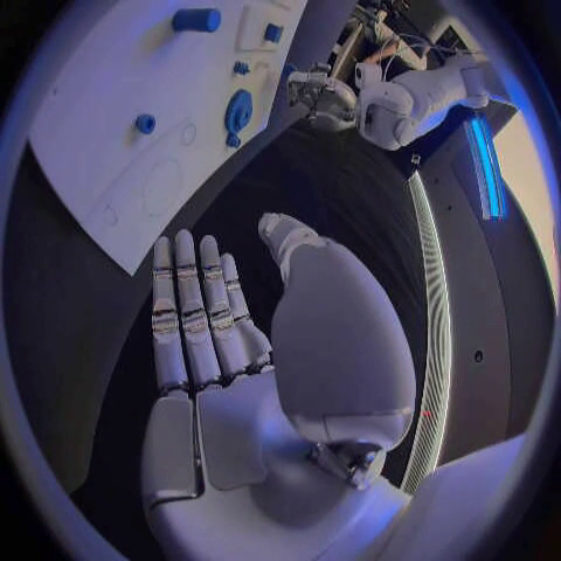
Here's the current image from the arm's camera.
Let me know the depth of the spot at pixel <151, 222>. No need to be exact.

17 centimetres.

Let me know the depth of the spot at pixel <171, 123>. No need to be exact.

11 centimetres.

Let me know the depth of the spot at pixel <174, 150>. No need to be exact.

14 centimetres.

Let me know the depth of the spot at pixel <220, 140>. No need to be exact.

22 centimetres.

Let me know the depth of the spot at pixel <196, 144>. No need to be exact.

17 centimetres.

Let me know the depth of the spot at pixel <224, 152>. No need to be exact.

25 centimetres.

